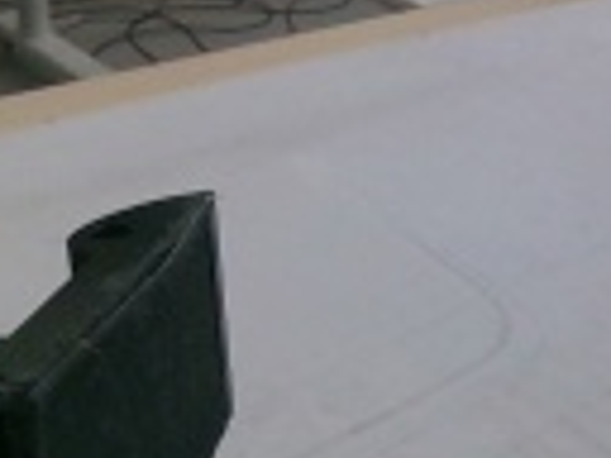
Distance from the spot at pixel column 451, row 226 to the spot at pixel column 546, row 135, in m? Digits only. 0.094
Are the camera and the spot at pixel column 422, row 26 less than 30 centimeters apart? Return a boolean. False
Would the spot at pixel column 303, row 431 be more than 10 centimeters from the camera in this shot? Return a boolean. True
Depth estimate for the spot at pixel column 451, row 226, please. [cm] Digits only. 38.9
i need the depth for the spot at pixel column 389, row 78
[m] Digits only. 0.503
